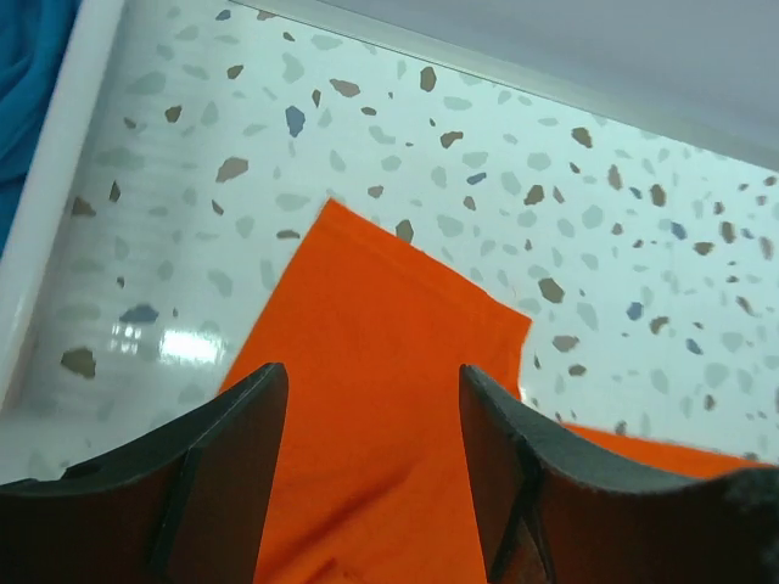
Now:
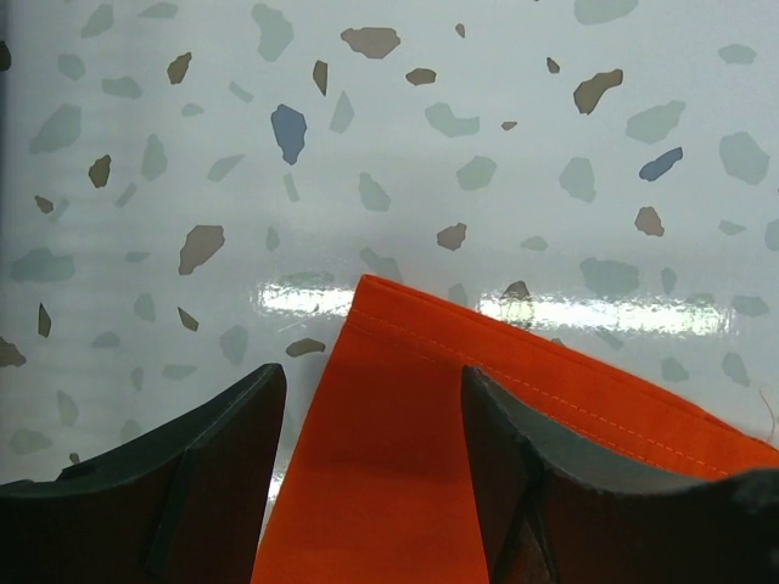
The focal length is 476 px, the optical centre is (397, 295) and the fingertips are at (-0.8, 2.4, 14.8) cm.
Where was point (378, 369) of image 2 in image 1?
[329, 252]
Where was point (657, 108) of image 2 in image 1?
[476, 153]
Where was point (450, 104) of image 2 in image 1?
[382, 127]
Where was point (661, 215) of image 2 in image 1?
[475, 201]
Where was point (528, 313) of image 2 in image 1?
[410, 235]
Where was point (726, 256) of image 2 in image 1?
[501, 225]
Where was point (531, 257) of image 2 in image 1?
[414, 209]
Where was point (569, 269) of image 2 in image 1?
[431, 218]
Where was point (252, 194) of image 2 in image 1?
[269, 147]
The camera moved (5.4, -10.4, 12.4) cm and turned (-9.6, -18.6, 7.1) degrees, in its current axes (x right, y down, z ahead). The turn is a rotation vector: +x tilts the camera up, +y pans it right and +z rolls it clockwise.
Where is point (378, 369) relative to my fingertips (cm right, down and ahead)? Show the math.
Match in image 1: (329, 252)
Lens distortion: small
Without the rotation = (329, 252) rotated by (9.6, 18.6, -7.1) degrees = (475, 168)
Shift in y = 168 - 369 = -201 px
Pixels from centre = 168 - 295 = -127 px
Depth = (focal length * move down - pixels from centre * move ahead) / shift = (476 * (-10.4) - (-127) * 12.4) / (-201) = (-4950.4 - (-1574.8)) / (-201) = -3375.6 / (-201) = 16.8 cm
Right of the camera = (x - centre x) * depth / focal length = (378 - 397) * 16.8 / 476 = -0.7 cm
Down from the camera = (y - centre y) * depth / focal length = (369 - 295) * 16.8 / 476 = 2.6 cm
Offset = (right, down, depth) - fingertips = (-0.7, 2.6, 16.8) - (-0.8, 2.4, 14.8) = (0.1, 0.2, 2.0) cm
Between the fingers? maybe
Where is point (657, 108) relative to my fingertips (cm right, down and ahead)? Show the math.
Match in image 1: (476, 153)
Lens distortion: small
Without the rotation = (476, 153) rotated by (9.6, 18.6, -7.1) degrees = (635, 16)
Shift in y = 16 - 108 = -92 px
Pixels from centre = 16 - 295 = -279 px
Depth = (focal length * move down - pixels from centre * move ahead) / shift = (476 * (-10.4) - (-279) * 12.4) / (-92) = (-4950.4 - (-3459.6)) / (-92) = -1490.8 / (-92) = 16.2 cm
Right of the camera ≈ 9.0 cm
Down from the camera ≈ -6.5 cm
Offset = (right, down, depth) - fingertips = (9.0, -6.5, 16.2) - (-0.8, 2.4, 14.8) = (9.8, -8.9, 1.4) cm
Between the fingers? no
